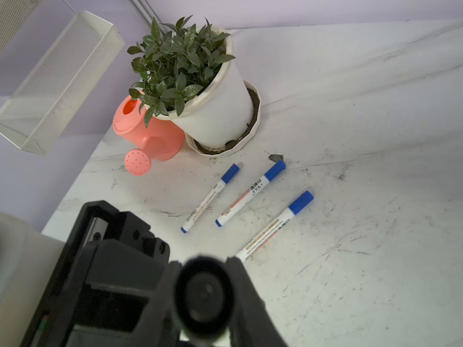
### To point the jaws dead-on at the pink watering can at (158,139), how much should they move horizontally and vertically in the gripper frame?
8.5 cm left, 9.3 cm down.

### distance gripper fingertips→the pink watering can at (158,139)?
34.1 cm.

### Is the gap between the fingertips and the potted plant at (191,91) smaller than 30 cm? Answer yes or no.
Yes.

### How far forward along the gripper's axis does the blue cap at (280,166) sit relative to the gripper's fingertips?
22.6 cm.

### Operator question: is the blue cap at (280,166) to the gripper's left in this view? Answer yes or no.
No.

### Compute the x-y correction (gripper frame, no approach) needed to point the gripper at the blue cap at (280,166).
11.6 cm right, 9.0 cm down.

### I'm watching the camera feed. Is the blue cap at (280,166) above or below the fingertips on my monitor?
Above.

